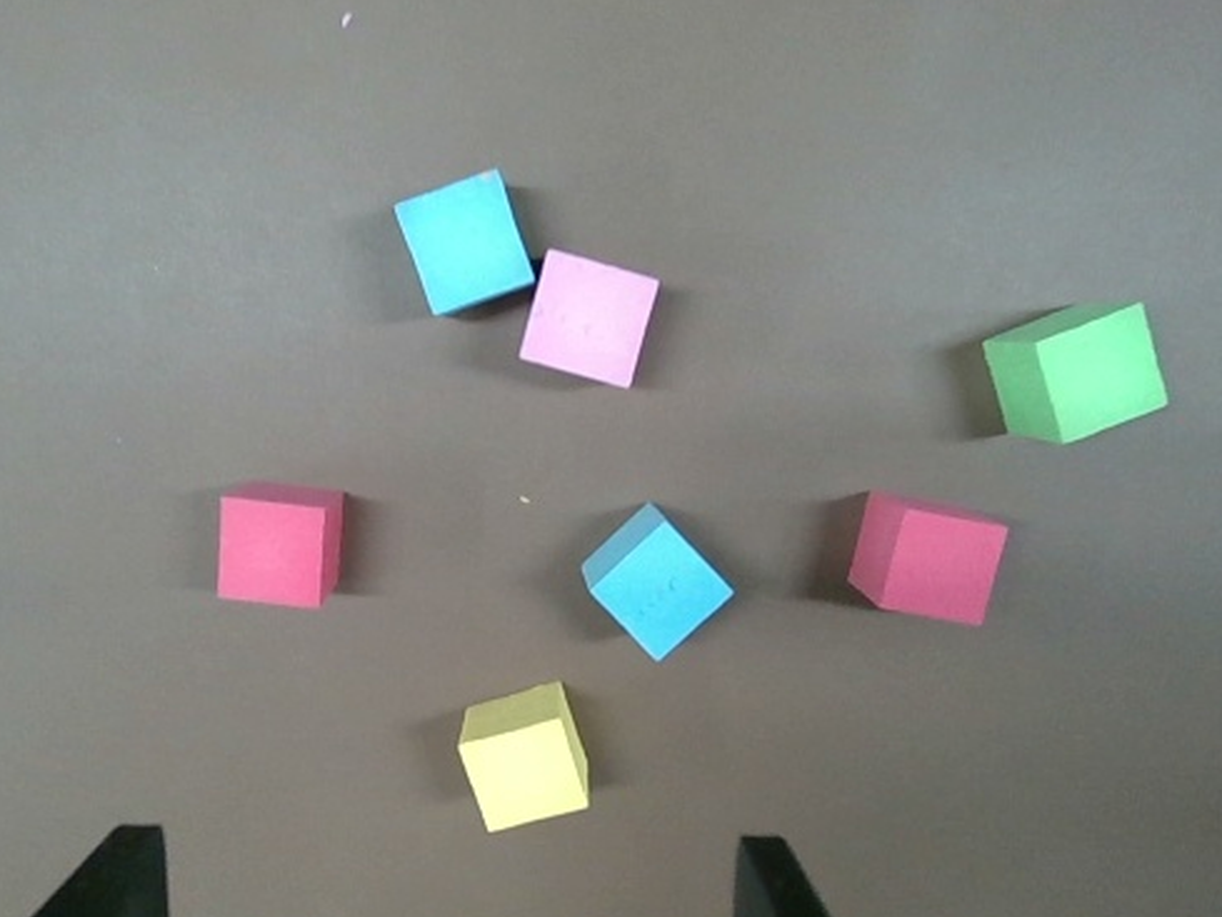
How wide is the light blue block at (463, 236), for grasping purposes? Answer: The true width of the light blue block at (463, 236) is 0.057 meters.
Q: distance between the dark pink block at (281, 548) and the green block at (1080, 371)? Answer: The vector from the dark pink block at (281, 548) to the green block at (1080, 371) has a length of 0.451 meters.
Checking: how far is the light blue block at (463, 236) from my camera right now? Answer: The light blue block at (463, 236) appears at a camera distance of 0.513 meters.
